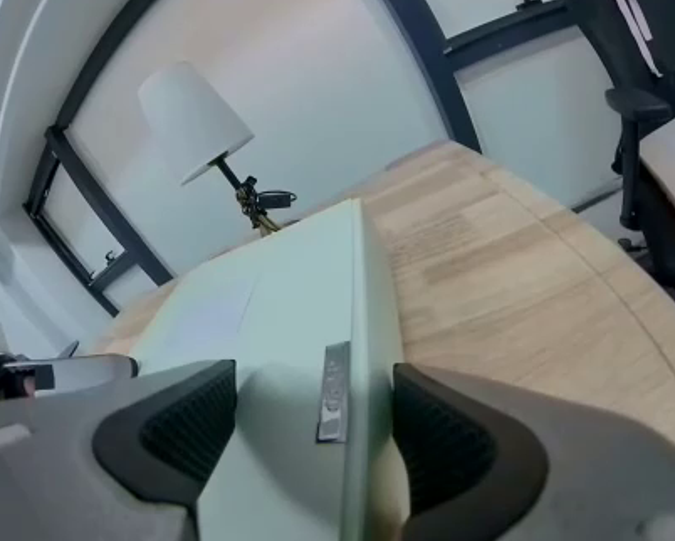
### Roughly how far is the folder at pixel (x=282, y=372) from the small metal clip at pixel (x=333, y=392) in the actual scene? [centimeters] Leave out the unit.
2.7

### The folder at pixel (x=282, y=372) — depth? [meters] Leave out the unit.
0.103

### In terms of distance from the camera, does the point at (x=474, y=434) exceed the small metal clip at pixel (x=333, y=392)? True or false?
False

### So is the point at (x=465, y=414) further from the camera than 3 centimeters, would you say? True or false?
True

